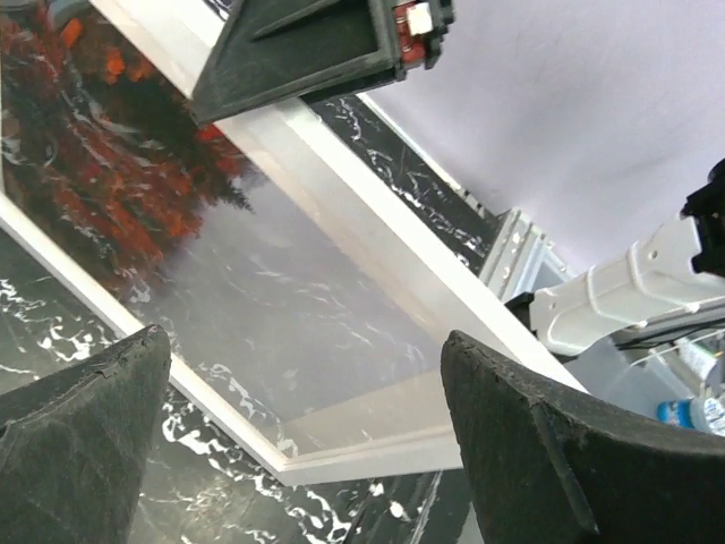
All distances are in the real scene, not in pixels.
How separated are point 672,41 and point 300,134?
57.2 centimetres

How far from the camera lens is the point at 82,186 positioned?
0.327 meters

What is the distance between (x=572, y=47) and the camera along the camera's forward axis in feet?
2.066

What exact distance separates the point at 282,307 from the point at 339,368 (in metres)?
0.055

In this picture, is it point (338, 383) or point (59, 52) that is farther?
point (338, 383)

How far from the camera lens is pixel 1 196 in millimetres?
406

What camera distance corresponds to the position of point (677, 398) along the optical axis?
0.892 m

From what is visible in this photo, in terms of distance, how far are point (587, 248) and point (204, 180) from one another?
726mm

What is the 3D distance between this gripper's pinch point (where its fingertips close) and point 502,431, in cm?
6.5

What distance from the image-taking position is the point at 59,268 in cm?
41.6

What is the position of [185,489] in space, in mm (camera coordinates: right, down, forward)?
(-159, 195, 423)

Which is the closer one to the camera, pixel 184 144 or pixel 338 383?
pixel 184 144

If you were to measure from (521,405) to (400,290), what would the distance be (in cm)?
14.3

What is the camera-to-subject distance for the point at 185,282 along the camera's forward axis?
0.347 metres

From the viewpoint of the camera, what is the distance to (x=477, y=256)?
75.5cm

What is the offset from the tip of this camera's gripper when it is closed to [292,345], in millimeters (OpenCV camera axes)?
(-30, 31, 182)

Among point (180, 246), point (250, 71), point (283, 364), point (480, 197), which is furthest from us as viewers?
point (480, 197)

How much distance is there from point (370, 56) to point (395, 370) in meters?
0.179

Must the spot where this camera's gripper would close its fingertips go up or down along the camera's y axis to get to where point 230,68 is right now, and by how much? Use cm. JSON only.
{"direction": "up", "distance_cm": 9.5}

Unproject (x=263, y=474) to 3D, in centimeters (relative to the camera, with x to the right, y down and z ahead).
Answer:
(-9.7, 19.7, 46.7)

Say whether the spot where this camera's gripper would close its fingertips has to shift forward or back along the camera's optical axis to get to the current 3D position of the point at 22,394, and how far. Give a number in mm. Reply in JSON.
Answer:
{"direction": "back", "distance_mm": 64}

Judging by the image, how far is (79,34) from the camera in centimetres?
22.9

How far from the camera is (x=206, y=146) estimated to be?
0.785ft

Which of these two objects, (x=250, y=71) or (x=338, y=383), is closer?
(x=250, y=71)

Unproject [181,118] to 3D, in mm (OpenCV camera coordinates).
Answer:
(-89, -76, 234)

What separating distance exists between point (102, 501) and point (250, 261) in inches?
7.94

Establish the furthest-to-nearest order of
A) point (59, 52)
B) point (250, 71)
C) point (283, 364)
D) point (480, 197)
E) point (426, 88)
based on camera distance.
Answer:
point (480, 197), point (426, 88), point (283, 364), point (59, 52), point (250, 71)
